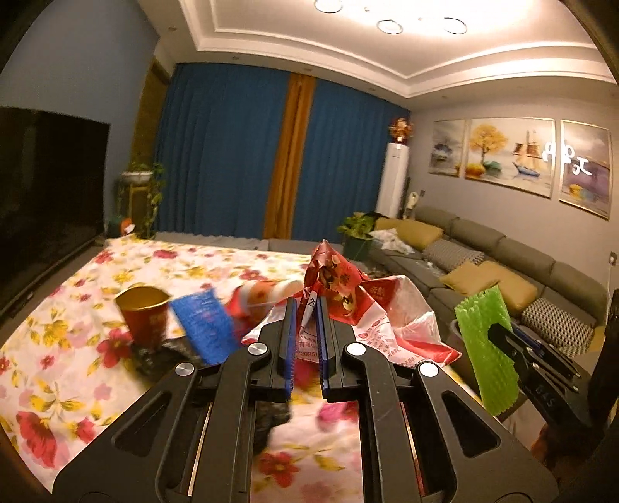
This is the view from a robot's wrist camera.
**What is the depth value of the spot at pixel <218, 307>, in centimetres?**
30.1 centimetres.

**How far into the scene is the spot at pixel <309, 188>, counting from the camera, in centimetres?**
321.6 centimetres.

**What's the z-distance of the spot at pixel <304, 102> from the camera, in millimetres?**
2817 millimetres.

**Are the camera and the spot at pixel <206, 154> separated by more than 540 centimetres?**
No.

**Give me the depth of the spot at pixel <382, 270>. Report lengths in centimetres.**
226.9 centimetres.

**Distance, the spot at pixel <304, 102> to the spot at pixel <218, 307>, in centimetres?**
325.5 centimetres.

